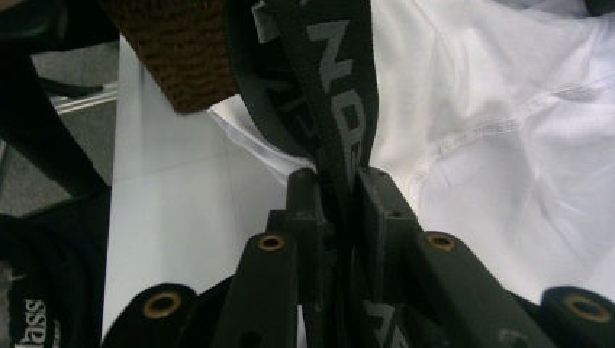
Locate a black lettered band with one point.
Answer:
[337,102]

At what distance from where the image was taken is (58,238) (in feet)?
1.102

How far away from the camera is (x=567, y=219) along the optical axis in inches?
9.24

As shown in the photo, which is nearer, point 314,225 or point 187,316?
point 187,316

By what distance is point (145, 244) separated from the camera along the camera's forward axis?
0.837 ft

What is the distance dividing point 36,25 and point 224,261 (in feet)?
0.860

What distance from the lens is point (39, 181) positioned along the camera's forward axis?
42.31 inches

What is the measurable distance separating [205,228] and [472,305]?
23.5 cm

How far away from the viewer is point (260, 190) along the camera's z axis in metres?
0.268

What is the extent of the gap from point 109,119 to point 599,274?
1380 mm

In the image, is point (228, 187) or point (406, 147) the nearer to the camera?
point (406, 147)

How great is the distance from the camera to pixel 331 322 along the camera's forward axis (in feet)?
0.267

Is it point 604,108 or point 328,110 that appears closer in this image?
point 328,110

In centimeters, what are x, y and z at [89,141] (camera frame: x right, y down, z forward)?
(-79.7, -11.8, 114.6)

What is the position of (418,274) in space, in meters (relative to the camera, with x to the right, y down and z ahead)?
(0.023, 0.021, 0.064)

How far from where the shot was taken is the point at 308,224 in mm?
75

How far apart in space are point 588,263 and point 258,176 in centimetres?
25.0

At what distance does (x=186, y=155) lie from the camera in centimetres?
29.0
